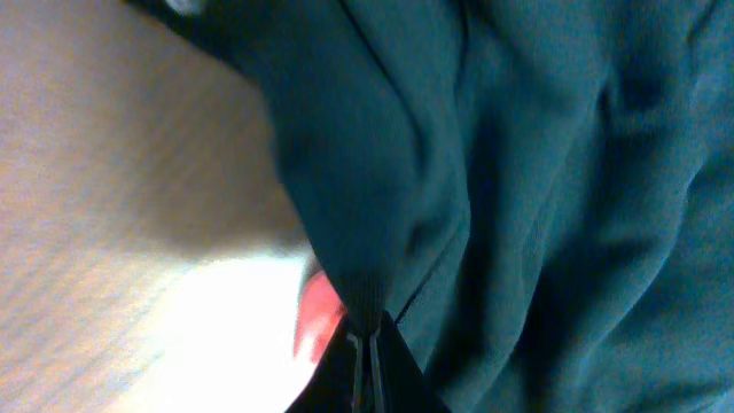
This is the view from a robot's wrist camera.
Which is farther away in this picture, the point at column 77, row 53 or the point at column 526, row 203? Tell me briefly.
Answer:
The point at column 526, row 203.
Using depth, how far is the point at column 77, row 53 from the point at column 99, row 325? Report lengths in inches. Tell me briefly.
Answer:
~3.4 in
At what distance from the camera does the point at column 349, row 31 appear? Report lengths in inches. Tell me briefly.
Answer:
Estimated at 4.9 in.
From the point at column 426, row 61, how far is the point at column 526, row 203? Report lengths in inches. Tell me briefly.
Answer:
Around 2.6 in.
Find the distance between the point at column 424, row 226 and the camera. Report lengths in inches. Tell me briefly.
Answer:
About 5.3 in.
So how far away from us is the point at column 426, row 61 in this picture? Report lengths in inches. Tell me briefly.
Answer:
5.2 in, roughly.
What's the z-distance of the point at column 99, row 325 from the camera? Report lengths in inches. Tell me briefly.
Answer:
It's 4.9 in away.
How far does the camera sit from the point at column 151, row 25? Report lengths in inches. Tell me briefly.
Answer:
The point at column 151, row 25 sits about 4.4 in away.
